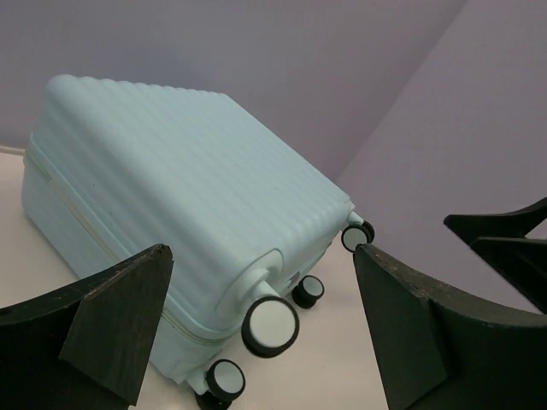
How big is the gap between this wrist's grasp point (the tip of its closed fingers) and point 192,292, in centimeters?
25.3

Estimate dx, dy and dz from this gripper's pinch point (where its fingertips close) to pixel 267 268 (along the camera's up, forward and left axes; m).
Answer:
(-0.049, 0.224, 0.003)

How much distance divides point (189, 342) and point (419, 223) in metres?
0.75

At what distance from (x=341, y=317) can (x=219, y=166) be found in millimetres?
457

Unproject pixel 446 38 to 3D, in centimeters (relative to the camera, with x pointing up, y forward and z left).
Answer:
(47.4, 91.6, -47.2)

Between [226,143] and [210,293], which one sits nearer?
[210,293]

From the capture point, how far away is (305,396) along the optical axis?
1.775 ft

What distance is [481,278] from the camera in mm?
805

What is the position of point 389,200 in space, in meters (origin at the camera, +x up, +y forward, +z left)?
(0.029, 1.013, -0.344)

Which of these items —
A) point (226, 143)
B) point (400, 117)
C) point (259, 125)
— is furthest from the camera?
point (400, 117)

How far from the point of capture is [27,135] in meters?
0.63

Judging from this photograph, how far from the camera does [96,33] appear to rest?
0.57 m

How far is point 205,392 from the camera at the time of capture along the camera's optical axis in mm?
444

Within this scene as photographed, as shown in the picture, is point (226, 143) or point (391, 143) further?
point (391, 143)

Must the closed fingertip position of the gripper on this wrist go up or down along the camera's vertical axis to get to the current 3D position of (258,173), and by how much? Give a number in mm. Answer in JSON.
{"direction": "up", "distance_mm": 71}

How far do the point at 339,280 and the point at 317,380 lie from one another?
11.73 inches

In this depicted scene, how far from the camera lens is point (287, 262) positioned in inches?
16.21

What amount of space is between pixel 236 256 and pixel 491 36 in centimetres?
89.9

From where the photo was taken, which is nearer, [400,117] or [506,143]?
[506,143]

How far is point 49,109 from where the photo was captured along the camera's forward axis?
43.7 cm

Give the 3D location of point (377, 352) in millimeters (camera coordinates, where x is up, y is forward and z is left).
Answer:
(-51, 119, -36)

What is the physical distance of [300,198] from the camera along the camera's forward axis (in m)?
0.52

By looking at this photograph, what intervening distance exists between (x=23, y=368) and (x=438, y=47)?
1119 mm

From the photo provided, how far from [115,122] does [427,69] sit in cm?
88.2

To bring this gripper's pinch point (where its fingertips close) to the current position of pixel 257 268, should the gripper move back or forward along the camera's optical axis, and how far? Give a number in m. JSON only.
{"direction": "forward", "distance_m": 0.212}

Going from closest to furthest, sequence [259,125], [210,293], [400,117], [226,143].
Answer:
[210,293] < [226,143] < [259,125] < [400,117]

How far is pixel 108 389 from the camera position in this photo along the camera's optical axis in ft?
0.31
